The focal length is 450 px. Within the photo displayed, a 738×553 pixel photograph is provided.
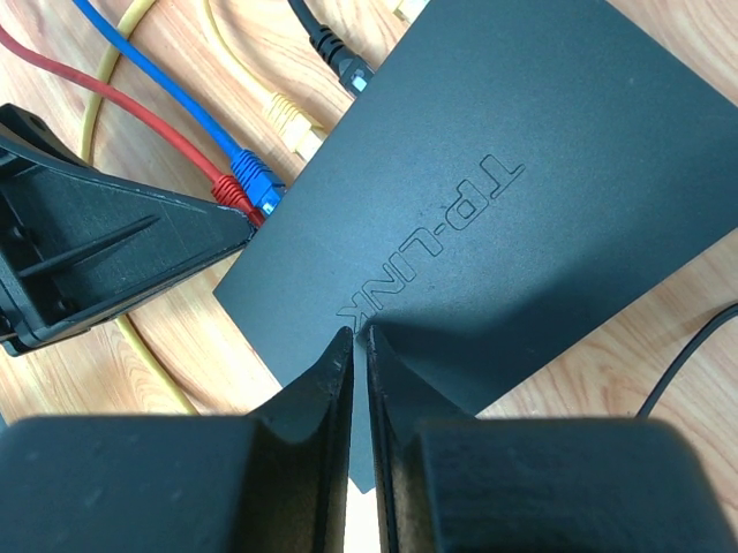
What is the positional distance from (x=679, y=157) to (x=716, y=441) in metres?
0.09

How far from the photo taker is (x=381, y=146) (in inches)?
5.40

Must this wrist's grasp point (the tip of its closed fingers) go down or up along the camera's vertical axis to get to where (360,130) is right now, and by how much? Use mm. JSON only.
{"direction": "up", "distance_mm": 65}

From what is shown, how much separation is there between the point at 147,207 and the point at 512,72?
13.3 centimetres

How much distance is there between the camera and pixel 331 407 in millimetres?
81

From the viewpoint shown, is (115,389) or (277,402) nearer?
(277,402)

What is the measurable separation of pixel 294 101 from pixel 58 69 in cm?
14.3

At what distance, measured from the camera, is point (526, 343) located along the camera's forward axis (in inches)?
4.94

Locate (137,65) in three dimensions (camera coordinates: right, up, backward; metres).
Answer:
(-0.106, 0.099, -0.208)

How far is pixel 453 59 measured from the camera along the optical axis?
0.403 feet

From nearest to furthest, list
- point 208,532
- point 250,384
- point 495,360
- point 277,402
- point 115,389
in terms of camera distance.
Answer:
point 208,532, point 277,402, point 495,360, point 250,384, point 115,389

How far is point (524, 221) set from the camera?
0.396 ft

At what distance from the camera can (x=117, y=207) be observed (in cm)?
16.5

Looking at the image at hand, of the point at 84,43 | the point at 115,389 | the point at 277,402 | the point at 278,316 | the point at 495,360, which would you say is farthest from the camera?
the point at 115,389

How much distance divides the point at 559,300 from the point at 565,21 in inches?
2.77

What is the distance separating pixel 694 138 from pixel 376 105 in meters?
0.08

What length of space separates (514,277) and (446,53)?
0.07 m

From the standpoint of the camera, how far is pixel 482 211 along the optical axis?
0.412ft

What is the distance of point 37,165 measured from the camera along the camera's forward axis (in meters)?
0.16

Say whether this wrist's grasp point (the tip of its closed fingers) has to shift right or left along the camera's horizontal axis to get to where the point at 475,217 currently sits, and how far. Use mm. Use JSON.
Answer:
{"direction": "right", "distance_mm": 33}

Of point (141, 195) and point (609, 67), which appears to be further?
point (141, 195)

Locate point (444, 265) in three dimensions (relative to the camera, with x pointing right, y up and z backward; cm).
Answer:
(2.4, 0.3, -13.3)

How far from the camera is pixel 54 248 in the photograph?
164 millimetres

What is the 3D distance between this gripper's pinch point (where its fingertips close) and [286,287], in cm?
3.3

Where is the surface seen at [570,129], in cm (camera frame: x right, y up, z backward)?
(5.2, 3.7, -11.2)

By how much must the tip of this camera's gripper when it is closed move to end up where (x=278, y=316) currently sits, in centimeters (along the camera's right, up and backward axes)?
(-3.0, 0.5, -1.6)

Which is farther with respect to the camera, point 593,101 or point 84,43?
point 84,43
